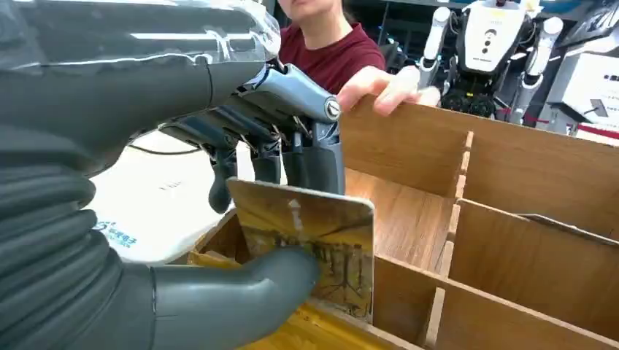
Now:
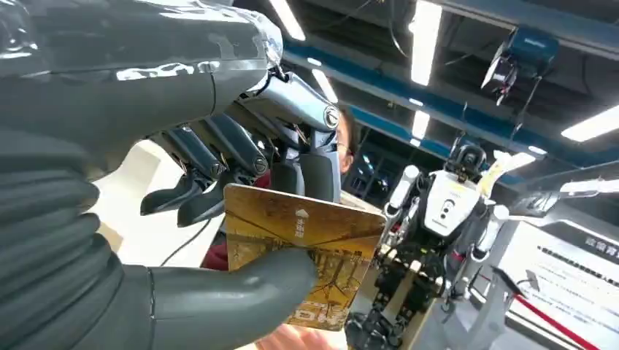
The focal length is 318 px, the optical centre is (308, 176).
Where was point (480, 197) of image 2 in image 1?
[526, 16]
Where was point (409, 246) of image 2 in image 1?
[454, 94]
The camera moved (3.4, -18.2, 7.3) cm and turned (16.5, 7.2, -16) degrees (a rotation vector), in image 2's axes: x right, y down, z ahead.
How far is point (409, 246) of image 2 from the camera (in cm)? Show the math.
Match in image 1: (454, 94)
Lens distortion: small
Corrected for the turn = (454, 94) rotated by (-16.5, -7.2, 16) degrees = (410, 223)
Disparity in y = 223 - 246 = -23 px
Pixels from centre = 223 - 176 = 47 px
Depth = (focal length × move down - pixels from centre × move ahead) / disparity = (318 × (-18.2) - 47 × 7.3) / (-23) = (-5787.6 - 343.1) / (-23) = -6130.7 / (-23) = 266.6 cm
